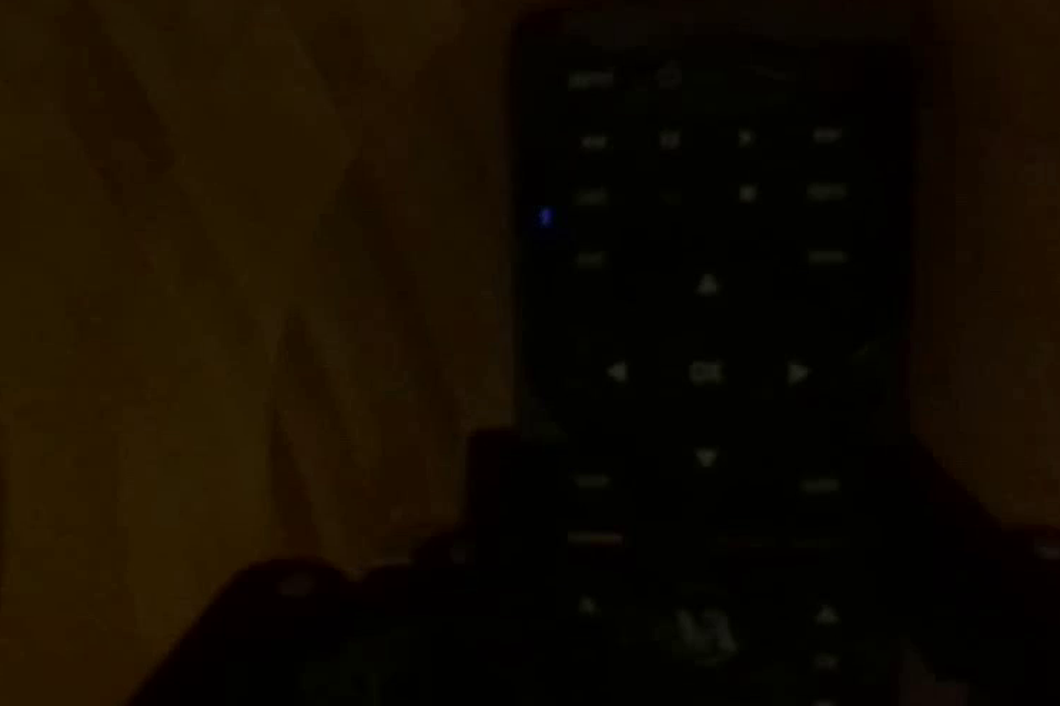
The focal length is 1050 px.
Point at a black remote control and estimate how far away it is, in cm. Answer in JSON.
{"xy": [711, 120], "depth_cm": 14.2}
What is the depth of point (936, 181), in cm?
15.5
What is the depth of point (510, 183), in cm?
15.9
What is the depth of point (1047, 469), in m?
0.16
